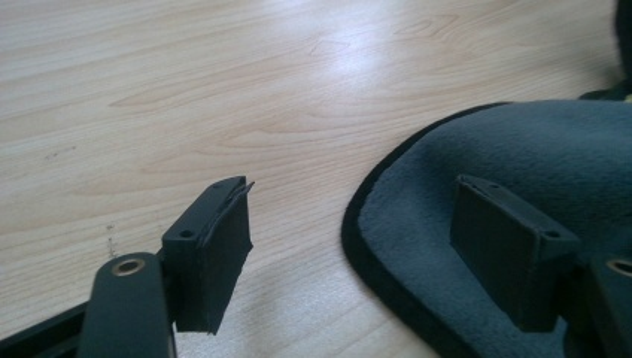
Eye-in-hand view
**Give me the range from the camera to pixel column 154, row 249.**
approx. 139 mm

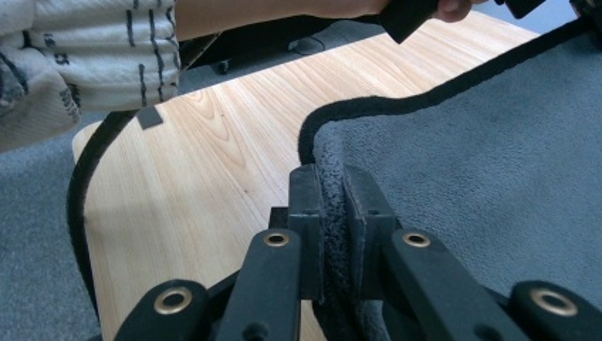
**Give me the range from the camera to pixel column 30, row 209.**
approx. 979 mm

